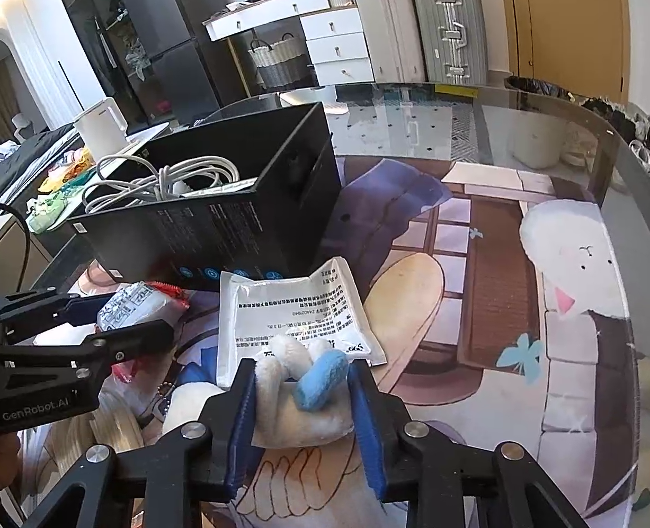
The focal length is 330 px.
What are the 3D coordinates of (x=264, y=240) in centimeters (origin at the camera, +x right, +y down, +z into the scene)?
(-2.9, -1.2, 15.5)

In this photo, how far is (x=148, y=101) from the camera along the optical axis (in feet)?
7.489

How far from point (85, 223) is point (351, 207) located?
0.197 m

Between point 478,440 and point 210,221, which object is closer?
point 478,440

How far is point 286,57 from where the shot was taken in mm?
1741

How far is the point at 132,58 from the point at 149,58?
0.292 meters

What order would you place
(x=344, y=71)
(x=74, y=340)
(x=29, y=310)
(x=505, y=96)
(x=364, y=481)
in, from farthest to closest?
1. (x=344, y=71)
2. (x=505, y=96)
3. (x=74, y=340)
4. (x=29, y=310)
5. (x=364, y=481)

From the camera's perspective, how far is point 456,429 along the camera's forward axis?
11.7cm

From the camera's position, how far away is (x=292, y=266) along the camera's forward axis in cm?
17.4

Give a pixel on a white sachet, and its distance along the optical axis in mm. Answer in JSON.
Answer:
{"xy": [292, 315], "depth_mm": 167}

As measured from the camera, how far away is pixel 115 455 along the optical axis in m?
0.057

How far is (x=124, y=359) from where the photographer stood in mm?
144

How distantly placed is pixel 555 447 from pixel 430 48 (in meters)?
1.849

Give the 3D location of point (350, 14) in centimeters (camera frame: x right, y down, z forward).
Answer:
(16.8, -138.1, 139.7)

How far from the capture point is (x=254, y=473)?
119 millimetres

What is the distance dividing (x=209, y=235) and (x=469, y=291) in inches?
5.61

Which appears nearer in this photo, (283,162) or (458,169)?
(283,162)

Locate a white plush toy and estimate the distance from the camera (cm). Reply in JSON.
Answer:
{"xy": [297, 400], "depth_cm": 10.5}

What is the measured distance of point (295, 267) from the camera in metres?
0.177
